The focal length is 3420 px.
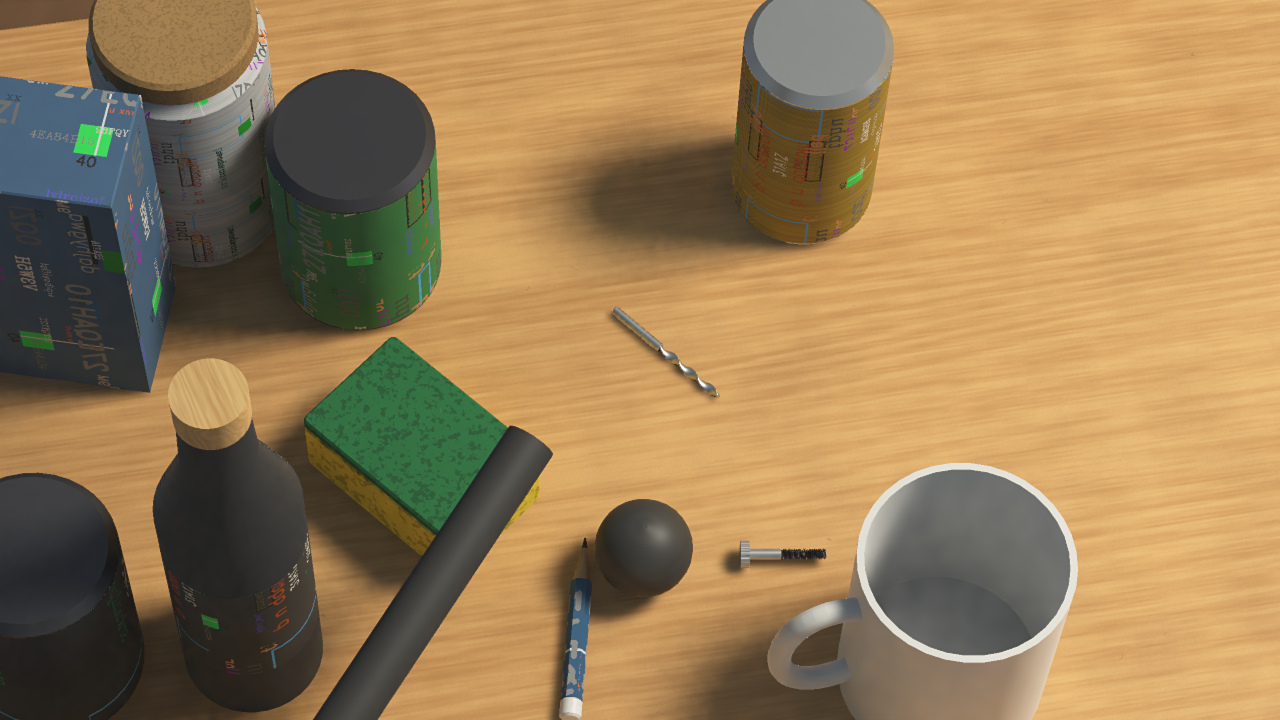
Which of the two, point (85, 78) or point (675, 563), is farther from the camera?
point (85, 78)

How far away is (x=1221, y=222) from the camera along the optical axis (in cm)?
159.6

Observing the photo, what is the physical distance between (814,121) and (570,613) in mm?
239

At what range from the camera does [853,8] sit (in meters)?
1.501

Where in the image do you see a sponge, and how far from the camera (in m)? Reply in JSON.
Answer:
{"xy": [403, 442], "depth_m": 1.482}

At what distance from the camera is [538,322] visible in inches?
61.44

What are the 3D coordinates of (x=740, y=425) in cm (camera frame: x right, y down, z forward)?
(4.5, 2.9, 153.7)

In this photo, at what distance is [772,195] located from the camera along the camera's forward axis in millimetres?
1550

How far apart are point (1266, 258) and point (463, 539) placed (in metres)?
0.435

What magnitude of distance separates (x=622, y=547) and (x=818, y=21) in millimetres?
247

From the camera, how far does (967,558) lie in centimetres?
147.9

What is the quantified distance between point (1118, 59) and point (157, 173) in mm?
468

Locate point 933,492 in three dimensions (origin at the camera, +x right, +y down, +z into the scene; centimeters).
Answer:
(12.2, 5.5, 142.4)

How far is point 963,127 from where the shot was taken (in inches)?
63.70

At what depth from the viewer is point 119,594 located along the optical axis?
1.392 metres

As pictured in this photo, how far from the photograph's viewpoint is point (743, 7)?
5.408 feet

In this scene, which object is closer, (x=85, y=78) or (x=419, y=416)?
(x=419, y=416)

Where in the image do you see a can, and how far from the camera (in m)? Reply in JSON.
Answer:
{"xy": [355, 198], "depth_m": 1.461}

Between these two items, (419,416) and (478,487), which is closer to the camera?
(478,487)
